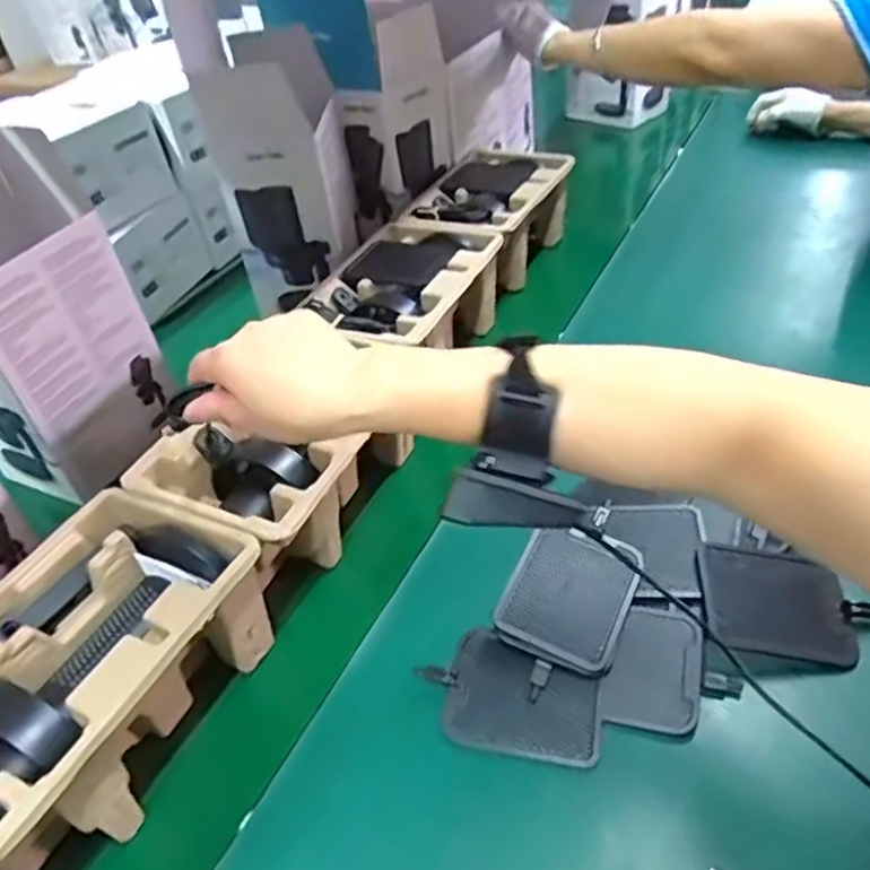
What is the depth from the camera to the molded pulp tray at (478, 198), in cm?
91.5
